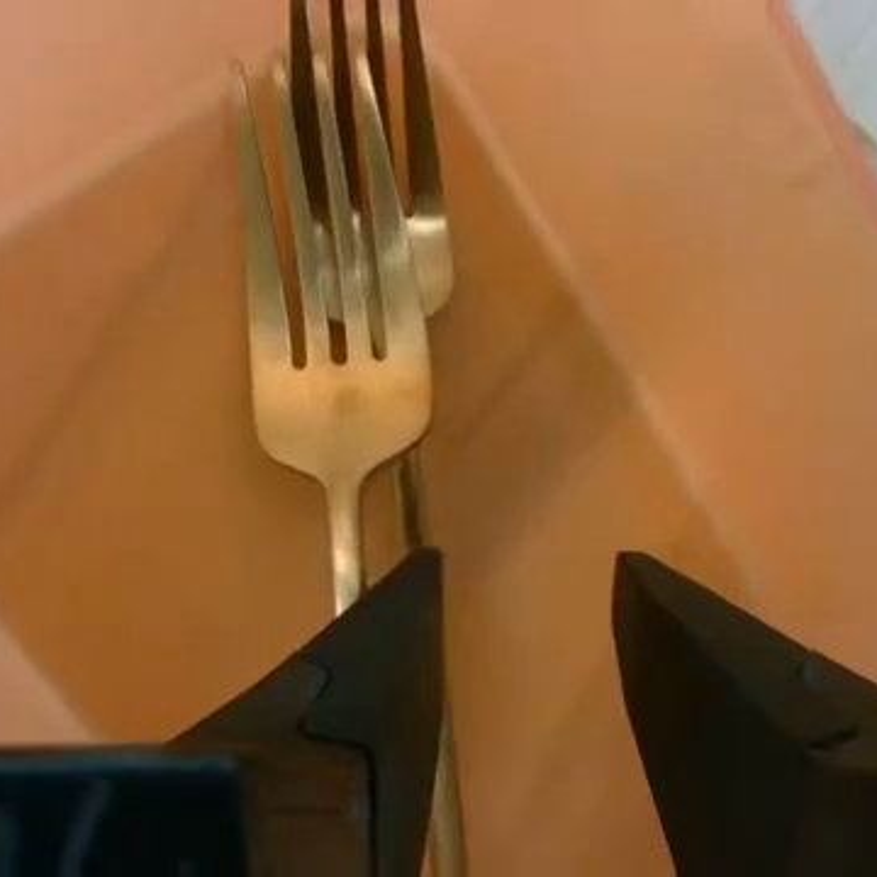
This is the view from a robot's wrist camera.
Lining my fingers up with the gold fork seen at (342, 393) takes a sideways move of 0.028 m left.
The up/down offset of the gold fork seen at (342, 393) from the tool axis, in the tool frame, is 0.022 m up.
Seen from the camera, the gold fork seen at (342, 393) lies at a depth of 0.118 m.
